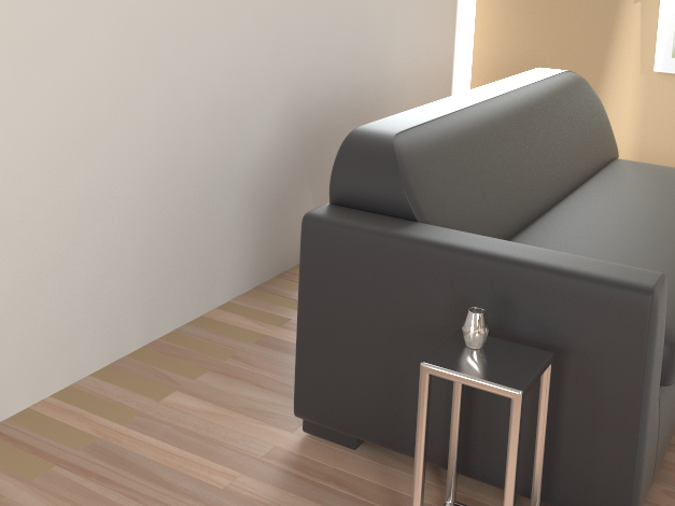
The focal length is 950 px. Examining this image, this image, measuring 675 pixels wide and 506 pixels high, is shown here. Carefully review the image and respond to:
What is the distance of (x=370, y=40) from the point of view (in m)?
4.35

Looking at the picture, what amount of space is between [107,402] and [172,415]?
0.21 metres

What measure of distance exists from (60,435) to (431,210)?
120cm

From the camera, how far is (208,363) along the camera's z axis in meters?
3.20

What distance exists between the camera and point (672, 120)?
5.14 m

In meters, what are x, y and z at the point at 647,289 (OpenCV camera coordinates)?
(0.68, 0.07, 2.22)

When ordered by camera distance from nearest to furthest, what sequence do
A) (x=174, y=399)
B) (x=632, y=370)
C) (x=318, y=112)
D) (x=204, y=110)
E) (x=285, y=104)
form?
(x=632, y=370) < (x=174, y=399) < (x=204, y=110) < (x=285, y=104) < (x=318, y=112)

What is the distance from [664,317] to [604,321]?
6.5 inches

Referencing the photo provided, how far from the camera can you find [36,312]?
279cm

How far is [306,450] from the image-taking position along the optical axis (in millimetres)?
2747

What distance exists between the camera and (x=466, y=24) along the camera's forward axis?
5.38m

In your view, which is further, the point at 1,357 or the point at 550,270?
the point at 1,357

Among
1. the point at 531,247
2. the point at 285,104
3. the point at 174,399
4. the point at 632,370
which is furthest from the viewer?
the point at 285,104

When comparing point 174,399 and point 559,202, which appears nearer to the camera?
point 174,399

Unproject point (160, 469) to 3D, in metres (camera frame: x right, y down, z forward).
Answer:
(-0.47, 0.56, 2.60)

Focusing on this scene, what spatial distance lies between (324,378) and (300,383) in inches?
3.3

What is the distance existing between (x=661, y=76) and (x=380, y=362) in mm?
3219

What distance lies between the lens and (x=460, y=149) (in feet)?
9.63

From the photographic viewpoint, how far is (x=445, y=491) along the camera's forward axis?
2.61 m

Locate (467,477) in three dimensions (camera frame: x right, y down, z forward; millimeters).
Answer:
(336, 576, 2686)

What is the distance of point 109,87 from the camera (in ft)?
9.30

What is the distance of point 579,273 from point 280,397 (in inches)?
43.7

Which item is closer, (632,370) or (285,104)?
(632,370)
